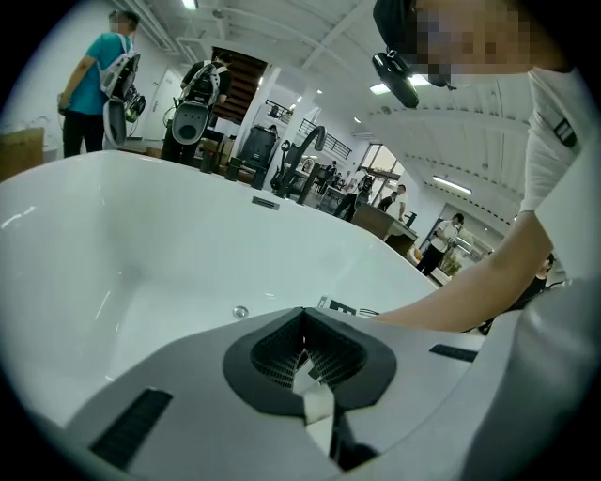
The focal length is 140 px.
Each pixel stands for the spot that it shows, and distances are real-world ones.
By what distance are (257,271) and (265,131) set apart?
3078 millimetres

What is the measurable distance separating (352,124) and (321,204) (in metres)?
6.406

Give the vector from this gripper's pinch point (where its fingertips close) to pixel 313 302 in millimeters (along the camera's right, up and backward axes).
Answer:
(56, -299, -661)

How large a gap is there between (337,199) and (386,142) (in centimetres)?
230.9

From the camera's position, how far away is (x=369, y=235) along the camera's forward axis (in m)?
0.846

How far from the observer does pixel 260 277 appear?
0.643m

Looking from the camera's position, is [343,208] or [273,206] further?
[343,208]

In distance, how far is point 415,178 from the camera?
4269 mm

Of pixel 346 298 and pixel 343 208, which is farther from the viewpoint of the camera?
pixel 343 208

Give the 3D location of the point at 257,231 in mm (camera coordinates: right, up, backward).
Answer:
(-180, 39, -563)

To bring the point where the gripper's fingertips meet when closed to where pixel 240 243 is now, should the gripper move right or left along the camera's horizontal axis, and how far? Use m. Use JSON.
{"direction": "left", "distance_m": 0.257}

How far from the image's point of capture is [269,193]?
55.2 cm

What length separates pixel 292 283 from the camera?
72.7cm

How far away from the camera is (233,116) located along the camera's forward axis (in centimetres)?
302.7

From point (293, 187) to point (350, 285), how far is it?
1.954 metres

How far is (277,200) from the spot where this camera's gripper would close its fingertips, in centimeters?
50.0

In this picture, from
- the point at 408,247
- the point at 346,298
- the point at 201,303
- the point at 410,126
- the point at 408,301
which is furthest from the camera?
the point at 410,126

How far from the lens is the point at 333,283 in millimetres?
843

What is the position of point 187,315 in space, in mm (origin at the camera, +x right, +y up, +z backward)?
(-429, -278, -411)

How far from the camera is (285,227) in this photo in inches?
23.79

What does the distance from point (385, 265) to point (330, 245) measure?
0.342 meters

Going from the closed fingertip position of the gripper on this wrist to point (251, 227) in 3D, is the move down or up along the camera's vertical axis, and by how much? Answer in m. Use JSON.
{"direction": "up", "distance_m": 0.107}

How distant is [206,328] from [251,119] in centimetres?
371.9

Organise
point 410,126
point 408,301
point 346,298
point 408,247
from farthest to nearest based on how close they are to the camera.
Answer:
1. point 410,126
2. point 408,247
3. point 346,298
4. point 408,301

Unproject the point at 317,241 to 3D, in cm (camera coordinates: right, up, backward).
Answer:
(7.9, -0.4, -70.0)

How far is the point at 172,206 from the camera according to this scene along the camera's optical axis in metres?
0.396

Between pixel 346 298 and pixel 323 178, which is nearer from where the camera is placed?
pixel 346 298
